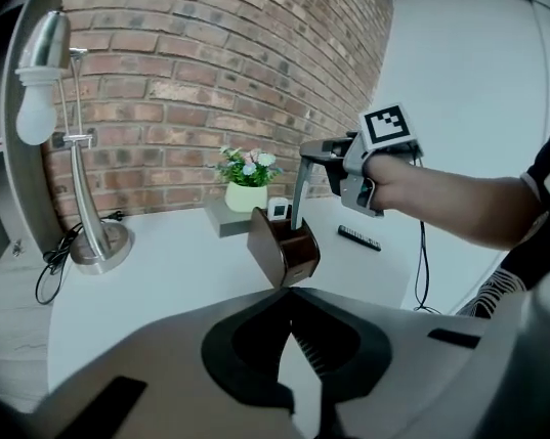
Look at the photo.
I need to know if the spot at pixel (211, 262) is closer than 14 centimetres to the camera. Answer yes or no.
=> no
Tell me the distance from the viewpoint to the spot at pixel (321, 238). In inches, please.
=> I'd estimate 20.3 inches.
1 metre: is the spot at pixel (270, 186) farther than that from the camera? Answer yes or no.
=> no
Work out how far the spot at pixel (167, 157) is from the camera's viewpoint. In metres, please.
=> 0.376 metres, roughly.
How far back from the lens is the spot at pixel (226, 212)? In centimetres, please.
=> Approximately 43.4 centimetres.
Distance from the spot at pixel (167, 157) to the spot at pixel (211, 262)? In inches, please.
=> About 12.5 inches.
